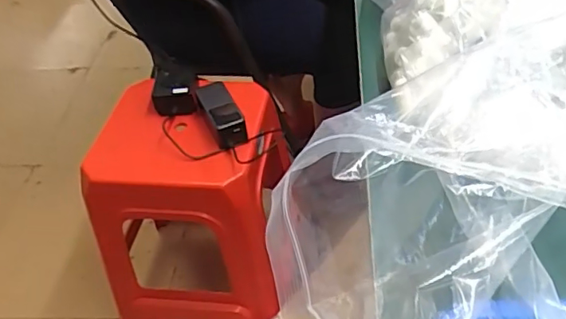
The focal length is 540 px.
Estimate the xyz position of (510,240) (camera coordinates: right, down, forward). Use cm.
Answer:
(14.7, 5.2, 33.6)

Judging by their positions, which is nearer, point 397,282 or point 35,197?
point 397,282

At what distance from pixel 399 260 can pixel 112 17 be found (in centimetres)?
109.4

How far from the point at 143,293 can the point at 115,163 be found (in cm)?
29.4

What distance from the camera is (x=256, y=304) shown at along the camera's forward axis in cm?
106.0

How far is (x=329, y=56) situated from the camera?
4.188ft

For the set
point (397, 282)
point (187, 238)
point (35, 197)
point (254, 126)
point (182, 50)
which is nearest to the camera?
point (397, 282)

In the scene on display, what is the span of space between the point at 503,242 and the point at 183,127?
2.477 feet

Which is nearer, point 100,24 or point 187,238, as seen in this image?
point 187,238

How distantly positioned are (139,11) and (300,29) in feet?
1.152

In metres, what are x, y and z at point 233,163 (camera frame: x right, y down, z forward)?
(-0.082, 0.007, 0.903)

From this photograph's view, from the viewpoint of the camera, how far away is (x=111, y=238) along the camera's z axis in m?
1.003

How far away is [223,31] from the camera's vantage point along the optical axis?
117.9cm

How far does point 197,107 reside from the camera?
1008 mm

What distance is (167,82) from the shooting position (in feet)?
3.409

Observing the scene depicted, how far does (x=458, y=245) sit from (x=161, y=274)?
1238mm

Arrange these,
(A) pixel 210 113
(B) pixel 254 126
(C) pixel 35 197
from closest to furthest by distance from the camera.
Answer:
(A) pixel 210 113, (B) pixel 254 126, (C) pixel 35 197

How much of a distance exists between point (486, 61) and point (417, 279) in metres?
0.140

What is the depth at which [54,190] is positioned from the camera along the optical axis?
163.3 cm

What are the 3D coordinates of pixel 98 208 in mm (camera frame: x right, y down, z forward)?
(-323, 86, 966)

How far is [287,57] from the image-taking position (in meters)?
1.252

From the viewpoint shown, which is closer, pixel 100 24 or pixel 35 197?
pixel 35 197

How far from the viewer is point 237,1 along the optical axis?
1111 millimetres
